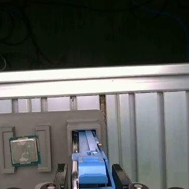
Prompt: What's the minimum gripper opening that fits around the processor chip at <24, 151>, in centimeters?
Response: 3.7

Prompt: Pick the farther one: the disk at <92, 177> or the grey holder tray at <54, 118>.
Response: grey holder tray

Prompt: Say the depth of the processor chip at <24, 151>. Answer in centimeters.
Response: 25.6

